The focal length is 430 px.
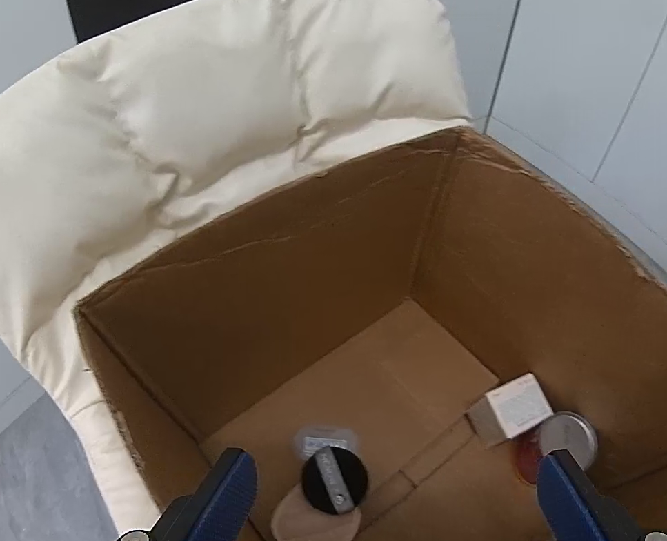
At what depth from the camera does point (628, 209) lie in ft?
3.389

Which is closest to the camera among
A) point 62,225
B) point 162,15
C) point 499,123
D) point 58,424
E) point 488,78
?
point 62,225

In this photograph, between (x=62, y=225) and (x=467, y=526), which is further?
(x=467, y=526)

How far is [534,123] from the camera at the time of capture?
3.929ft

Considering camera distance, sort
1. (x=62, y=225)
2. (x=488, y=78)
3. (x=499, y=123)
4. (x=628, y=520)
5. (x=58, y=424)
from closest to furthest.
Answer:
1. (x=628, y=520)
2. (x=62, y=225)
3. (x=58, y=424)
4. (x=488, y=78)
5. (x=499, y=123)

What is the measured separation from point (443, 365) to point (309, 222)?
0.701 ft

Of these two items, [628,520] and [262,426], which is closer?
[628,520]

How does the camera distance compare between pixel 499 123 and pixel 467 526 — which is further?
pixel 499 123

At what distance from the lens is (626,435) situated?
10.13 inches

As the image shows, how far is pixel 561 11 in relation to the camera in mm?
905

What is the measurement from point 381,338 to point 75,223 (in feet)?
0.981

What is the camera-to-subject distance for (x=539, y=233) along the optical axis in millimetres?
268

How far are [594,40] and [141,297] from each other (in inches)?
47.85

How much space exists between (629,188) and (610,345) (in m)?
1.042

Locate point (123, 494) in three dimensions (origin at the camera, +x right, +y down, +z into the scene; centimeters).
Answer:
(-14.7, 14.0, 23.1)

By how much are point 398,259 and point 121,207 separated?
0.240m

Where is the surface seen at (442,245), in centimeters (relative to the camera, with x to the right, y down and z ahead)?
(9.3, -2.3, 35.8)

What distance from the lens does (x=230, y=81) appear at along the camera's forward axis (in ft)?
1.104

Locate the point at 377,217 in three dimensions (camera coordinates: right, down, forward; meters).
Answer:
(0.031, -0.039, 0.306)

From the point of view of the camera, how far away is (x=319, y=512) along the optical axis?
28.7 centimetres

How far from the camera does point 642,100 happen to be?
2.760 feet

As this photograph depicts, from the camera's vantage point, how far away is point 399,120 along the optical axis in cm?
41.5

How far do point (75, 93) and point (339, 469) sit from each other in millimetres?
362
